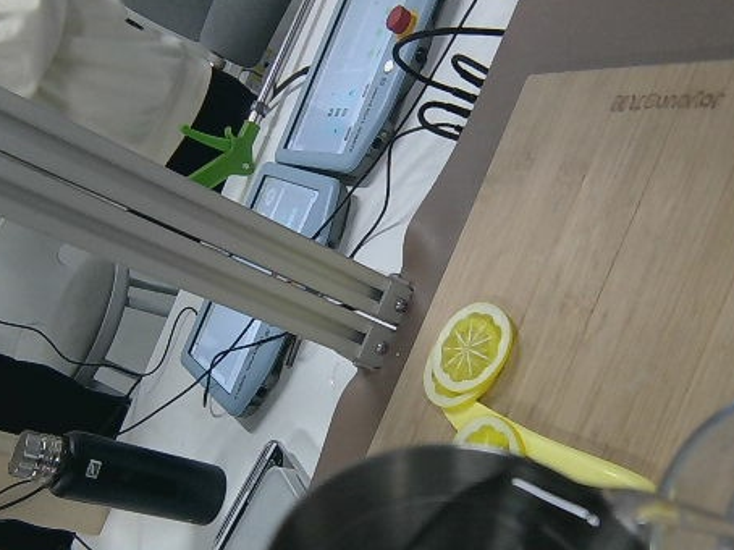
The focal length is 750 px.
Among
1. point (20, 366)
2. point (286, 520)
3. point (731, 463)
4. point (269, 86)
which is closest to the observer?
point (731, 463)

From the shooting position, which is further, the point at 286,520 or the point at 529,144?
the point at 529,144

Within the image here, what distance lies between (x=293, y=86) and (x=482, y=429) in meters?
0.794

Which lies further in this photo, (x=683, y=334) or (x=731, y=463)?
(x=683, y=334)

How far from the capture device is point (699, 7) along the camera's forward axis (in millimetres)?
440

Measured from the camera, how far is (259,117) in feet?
3.754

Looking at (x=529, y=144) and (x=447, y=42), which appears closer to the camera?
(x=529, y=144)

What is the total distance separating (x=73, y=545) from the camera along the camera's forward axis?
1.165 m

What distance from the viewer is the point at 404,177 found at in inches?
31.68

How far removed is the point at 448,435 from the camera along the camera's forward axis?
1.452 ft

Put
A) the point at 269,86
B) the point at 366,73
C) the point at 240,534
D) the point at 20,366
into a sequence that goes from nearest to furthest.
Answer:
1. the point at 240,534
2. the point at 366,73
3. the point at 269,86
4. the point at 20,366

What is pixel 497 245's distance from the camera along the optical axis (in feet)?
1.555

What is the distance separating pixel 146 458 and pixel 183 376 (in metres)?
0.263

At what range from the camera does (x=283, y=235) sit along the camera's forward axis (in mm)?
483

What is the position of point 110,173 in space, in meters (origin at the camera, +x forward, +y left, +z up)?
(0.425, 0.143, 0.056)

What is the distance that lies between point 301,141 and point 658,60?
1.931ft

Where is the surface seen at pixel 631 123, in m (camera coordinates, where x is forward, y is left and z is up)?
(0.424, -0.147, 0.084)

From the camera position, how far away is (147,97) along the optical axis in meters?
1.338

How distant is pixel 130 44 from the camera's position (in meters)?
1.338

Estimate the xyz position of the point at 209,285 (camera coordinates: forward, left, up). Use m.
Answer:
(0.465, 0.097, -0.007)

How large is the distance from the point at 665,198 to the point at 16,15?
112.5cm

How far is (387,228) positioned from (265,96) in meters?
0.448

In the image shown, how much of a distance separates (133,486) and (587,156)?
1.958 feet
